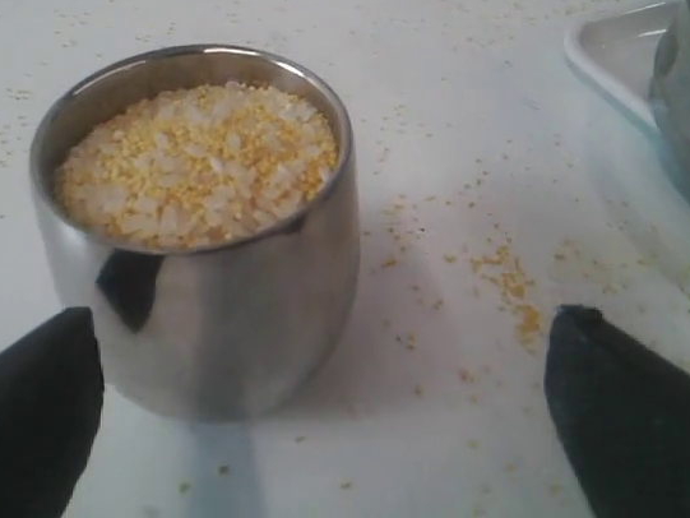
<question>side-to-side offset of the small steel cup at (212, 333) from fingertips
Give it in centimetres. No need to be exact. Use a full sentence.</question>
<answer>Lining my fingers up with the small steel cup at (212, 333) takes a sideways move of 2 cm left.</answer>
